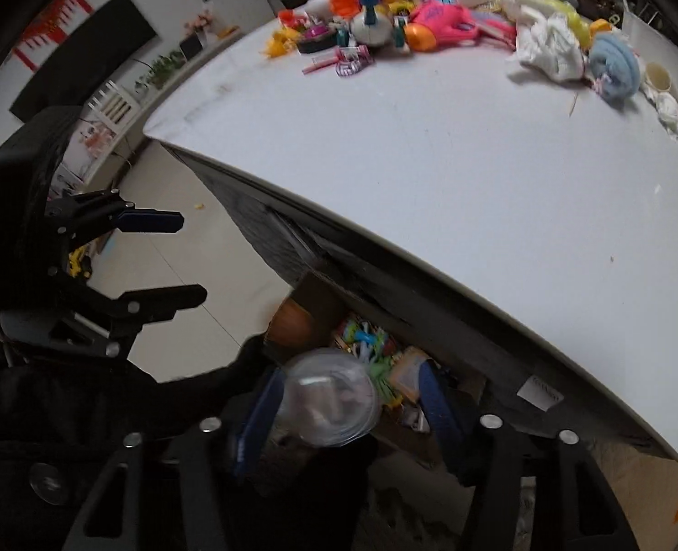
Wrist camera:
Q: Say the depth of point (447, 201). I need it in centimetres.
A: 12.8 cm
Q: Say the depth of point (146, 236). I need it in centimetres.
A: 136.9 cm
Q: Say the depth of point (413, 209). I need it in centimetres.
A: 13.1 cm
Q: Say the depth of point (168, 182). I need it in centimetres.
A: 149.6 cm
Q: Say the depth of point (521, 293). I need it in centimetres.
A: 10.3 cm
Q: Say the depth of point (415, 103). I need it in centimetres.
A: 16.0 cm
